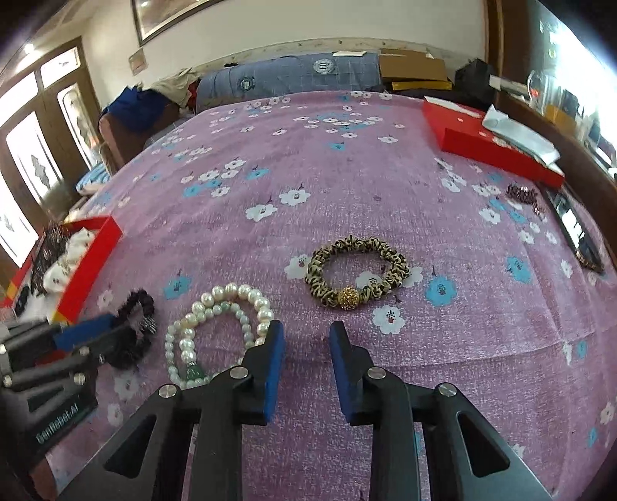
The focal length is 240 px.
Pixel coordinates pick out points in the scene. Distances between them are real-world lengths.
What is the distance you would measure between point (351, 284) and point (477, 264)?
10.1cm

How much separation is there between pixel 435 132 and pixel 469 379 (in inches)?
13.39

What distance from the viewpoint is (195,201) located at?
23.1 cm

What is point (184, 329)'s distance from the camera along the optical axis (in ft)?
0.43

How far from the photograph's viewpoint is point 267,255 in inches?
6.74

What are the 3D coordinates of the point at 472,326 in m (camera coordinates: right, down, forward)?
(0.105, 0.038, 0.118)

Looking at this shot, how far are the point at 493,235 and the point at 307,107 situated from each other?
0.43m

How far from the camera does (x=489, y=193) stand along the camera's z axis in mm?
194

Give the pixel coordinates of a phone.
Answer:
(574, 227)

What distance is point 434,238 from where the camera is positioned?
0.16 m

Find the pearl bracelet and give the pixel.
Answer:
[231,289]

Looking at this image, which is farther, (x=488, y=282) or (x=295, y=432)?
(x=488, y=282)

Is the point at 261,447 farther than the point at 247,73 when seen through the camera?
No

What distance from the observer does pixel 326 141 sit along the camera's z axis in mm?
287

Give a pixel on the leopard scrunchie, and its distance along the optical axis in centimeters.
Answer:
(347, 243), 16.0 centimeters

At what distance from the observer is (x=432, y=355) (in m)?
0.11

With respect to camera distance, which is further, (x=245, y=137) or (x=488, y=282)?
(x=245, y=137)

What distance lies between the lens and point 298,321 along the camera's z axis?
0.14 metres

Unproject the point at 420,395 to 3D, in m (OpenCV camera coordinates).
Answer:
(0.041, 0.046, 0.067)

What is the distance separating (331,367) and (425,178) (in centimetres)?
21.0
